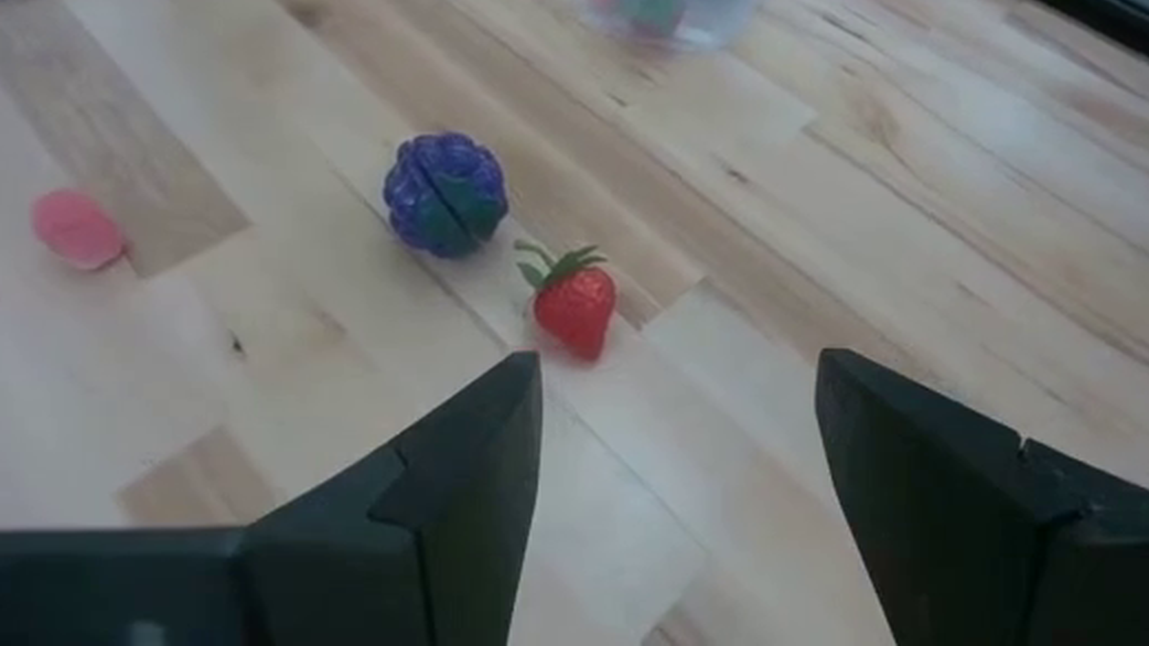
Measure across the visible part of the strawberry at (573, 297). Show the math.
Real span ≈ 4.2 cm
Endpoints: (561, 258), (594, 361)
Span in pixels = sqrt((594 - 561)^2 + (361 - 258)^2) = 108 px
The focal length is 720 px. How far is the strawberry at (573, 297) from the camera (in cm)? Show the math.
Distance from the camera = focal length * real span / span in pixels = 720 * 4.2 / 108 = 28.0 cm
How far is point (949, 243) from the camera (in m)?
0.35
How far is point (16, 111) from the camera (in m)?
0.33
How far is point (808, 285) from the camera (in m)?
0.32
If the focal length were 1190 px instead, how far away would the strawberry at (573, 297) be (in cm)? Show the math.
Distance from the camera = focal length * real span / span in pixels = 1190 * 4.2 / 108 = 46.3 cm
